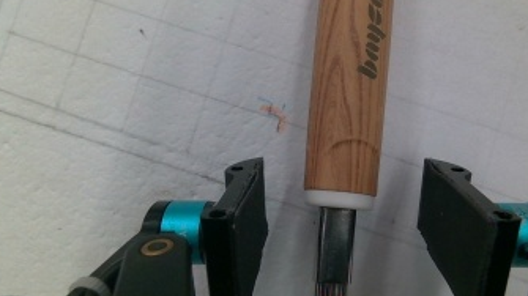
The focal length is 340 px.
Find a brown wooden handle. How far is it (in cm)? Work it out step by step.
Position in the image: (349, 88)
Edges: (312, 82), (384, 88)
Apparent size = sqrt((384 - 312)**2 + (88 - 82)**2) = 72 px
Real size ~ 2.0 cm
Distance from the camera = focal length * real size / apparent size = 340 * 2.0 / 72 = 9.4 cm
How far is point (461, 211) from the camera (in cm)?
7.5
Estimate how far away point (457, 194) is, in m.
0.07
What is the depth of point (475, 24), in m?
0.11
